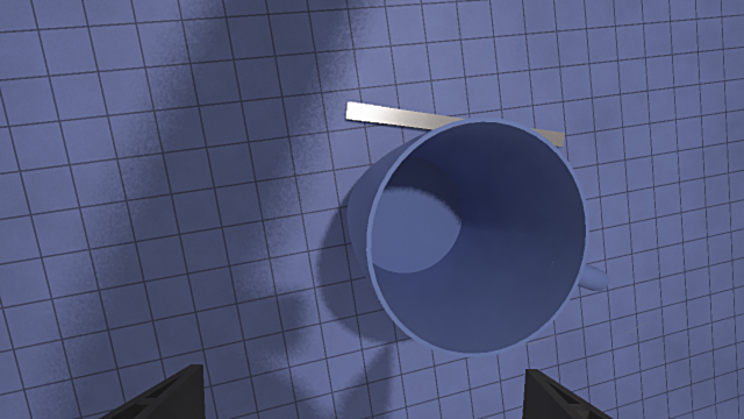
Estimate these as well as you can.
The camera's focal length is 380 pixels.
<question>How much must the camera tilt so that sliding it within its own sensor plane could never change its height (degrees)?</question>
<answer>13 deg</answer>
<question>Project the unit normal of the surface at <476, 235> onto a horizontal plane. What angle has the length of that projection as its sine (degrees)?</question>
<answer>84 deg</answer>
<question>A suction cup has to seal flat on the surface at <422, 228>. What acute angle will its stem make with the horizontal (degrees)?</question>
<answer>90 deg</answer>
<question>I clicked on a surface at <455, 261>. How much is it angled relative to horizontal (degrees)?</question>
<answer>83 deg</answer>
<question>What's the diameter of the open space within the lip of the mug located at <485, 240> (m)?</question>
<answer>0.08 m</answer>
